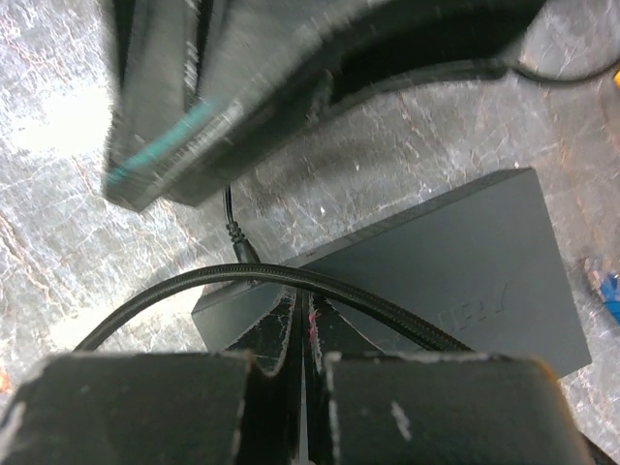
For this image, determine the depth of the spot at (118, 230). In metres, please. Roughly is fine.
About 0.17 metres.

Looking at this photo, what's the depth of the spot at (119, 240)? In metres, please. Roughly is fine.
About 0.17 metres.

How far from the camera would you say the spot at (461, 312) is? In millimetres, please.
About 167 millimetres.

